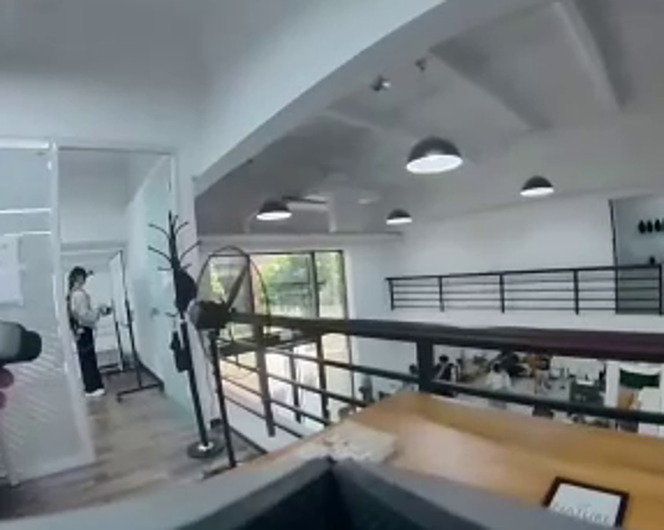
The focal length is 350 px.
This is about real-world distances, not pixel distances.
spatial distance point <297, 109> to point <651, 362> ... 1.92 m
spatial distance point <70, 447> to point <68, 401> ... 0.36 m
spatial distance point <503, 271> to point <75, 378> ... 6.80 m
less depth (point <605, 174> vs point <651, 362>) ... point <651, 362>
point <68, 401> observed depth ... 2.11 m
